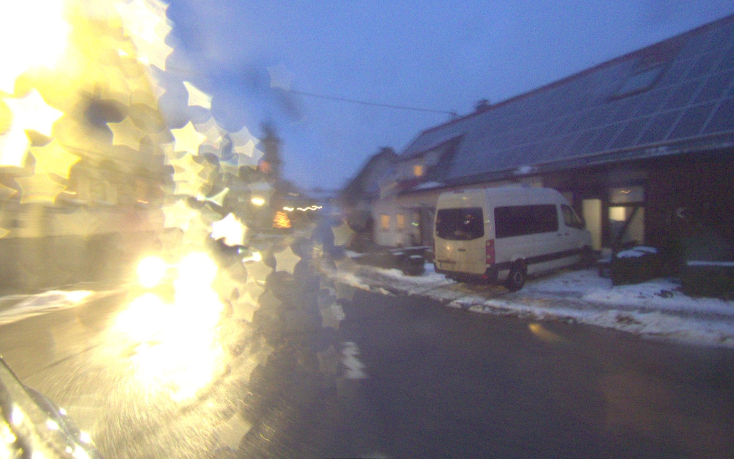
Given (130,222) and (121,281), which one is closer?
(121,281)

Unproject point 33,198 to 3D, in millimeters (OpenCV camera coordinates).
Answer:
(-9336, -827, 10851)

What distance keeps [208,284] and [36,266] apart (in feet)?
15.1

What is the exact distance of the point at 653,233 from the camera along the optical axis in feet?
36.6

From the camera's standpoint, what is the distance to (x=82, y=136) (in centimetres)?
1274

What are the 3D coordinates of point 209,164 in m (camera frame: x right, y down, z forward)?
(-18.03, -7.35, 45.21)

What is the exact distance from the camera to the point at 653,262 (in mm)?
9735

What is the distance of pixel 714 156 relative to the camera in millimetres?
9735

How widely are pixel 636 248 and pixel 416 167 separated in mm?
14563

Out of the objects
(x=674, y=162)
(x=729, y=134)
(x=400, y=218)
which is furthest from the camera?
(x=400, y=218)

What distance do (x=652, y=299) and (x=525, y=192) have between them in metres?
3.63

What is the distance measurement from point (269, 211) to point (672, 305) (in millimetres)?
75866

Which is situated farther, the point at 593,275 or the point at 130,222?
the point at 130,222

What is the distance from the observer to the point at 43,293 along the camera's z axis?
34.1 feet

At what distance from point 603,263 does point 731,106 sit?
4.72 m

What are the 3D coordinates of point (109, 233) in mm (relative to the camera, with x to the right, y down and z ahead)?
(-9251, 191, 14043)

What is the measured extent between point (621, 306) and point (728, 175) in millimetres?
4991

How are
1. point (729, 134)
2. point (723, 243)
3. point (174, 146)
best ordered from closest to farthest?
point (723, 243) < point (729, 134) < point (174, 146)

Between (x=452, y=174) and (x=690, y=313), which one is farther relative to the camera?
(x=452, y=174)

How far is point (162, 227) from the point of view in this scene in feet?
58.5

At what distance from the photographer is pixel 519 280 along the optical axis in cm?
981

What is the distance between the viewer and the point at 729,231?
956 cm

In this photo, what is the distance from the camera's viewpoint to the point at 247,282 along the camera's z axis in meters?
13.1
